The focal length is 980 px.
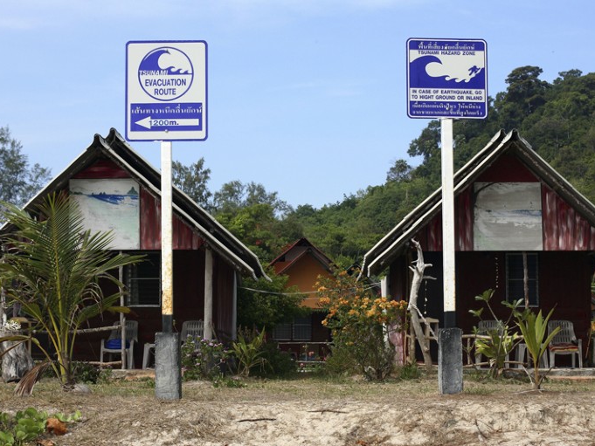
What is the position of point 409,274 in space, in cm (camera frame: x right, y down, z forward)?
(257, 118, 2243)

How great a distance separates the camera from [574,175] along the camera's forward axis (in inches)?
2483

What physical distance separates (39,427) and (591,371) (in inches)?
507

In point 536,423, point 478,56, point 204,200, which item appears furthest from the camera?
point 204,200

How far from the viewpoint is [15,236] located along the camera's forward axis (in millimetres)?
20288

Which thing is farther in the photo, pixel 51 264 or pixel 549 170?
pixel 549 170

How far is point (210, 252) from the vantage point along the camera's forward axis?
20106mm

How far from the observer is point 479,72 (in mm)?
13598

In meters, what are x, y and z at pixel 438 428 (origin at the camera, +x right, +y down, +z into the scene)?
(1.56, 2.27, 10.82)

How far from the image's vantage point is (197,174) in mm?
73427

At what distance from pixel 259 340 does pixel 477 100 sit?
7930mm

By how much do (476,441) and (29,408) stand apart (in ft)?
16.8

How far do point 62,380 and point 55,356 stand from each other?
7.71 metres

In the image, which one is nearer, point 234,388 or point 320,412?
point 320,412

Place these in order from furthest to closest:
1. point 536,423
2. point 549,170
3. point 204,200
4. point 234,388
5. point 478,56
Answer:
1. point 204,200
2. point 549,170
3. point 234,388
4. point 478,56
5. point 536,423

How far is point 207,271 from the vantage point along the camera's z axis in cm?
2009

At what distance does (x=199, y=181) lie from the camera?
243 ft

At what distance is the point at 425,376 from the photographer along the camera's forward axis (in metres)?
18.7

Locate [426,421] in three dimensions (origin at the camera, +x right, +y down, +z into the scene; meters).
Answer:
(1.45, 2.23, 10.94)

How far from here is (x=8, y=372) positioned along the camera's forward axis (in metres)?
17.8

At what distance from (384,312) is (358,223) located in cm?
4728

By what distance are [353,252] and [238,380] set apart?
38907mm
